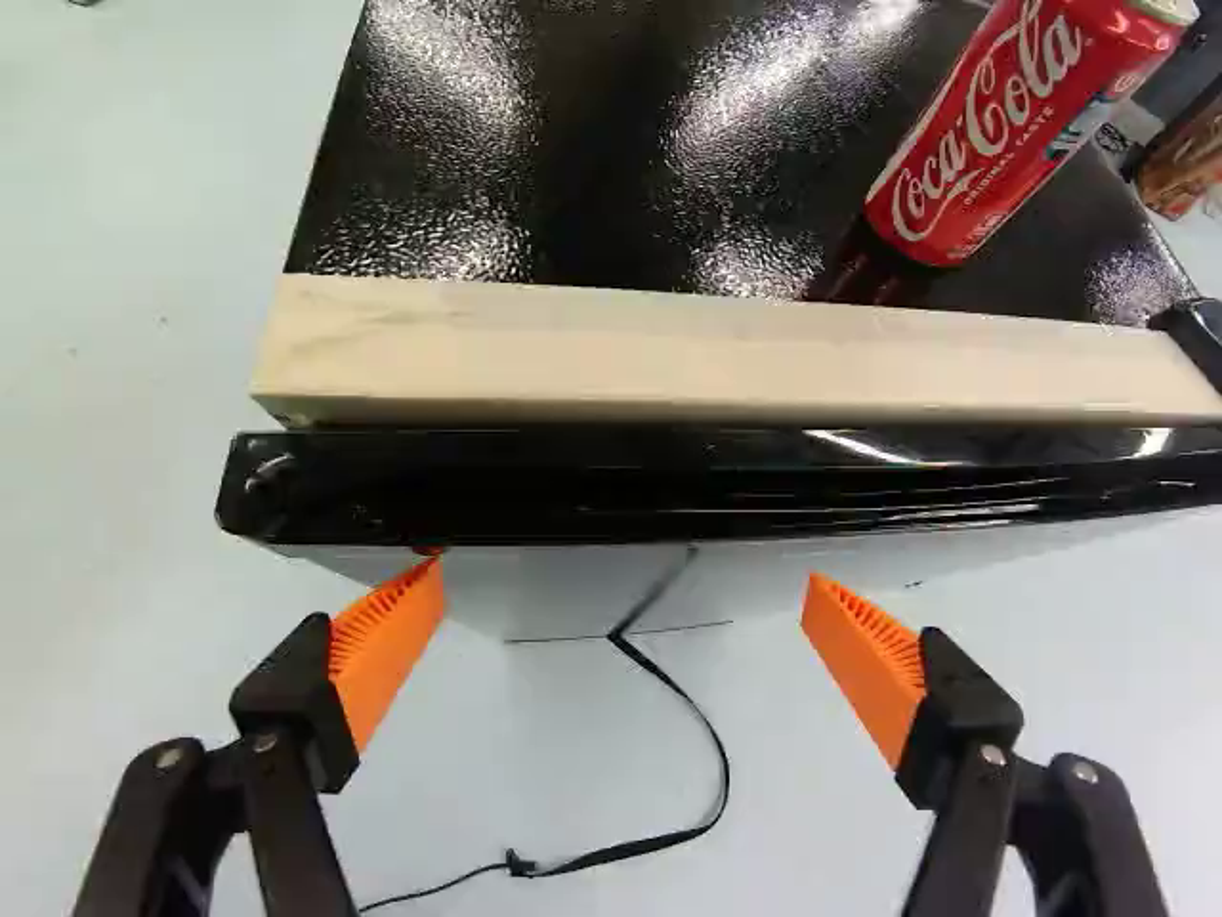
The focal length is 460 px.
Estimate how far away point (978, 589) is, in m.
1.09
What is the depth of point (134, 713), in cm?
71.1
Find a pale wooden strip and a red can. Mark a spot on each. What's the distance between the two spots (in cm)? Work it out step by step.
Pale wooden strip: pixel (358, 348), depth ~ 16.4 cm
Red can: pixel (1041, 71), depth ~ 14.0 cm
Offset in the image plane ~ 24.7 cm
Depth offset = 16.4 - 14.0 = 2.4 cm
Straight-line distance = sqrt(offset in the image plane**2 + depth offset**2) = sqrt(24.7**2 + 2.4**2) = 24.8 cm
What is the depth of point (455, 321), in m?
0.17
